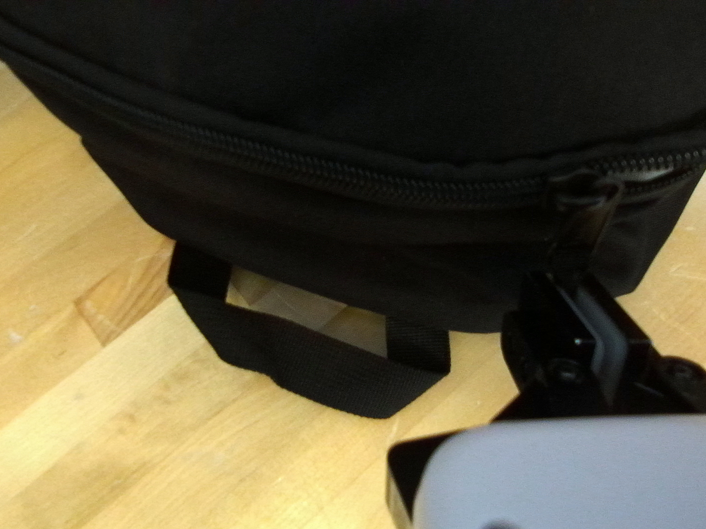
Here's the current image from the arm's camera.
Distance of the point at (46,302) from the lens, in meters?
=> 0.234m
Measure the webbing loop handle at pixel (303,361) to the point at (671,422), straight line. I need it in meters.
=> 0.138m
The point at (50,369) to the point at (46,302), how far, in meters?
=> 0.031m
Okay, how far behind the point at (428,508) does the webbing loop handle at pixel (303,361) sit, in meters?
=> 0.128m
Let me know the depth of the point at (441,372). I need it in meters.
=> 0.203m
I want to know how far the point at (50,369) is from the camera. I need it in meters.
=> 0.224m
Who is nearer to the camera, the point at (671,422) or the point at (286,506)?
=> the point at (671,422)
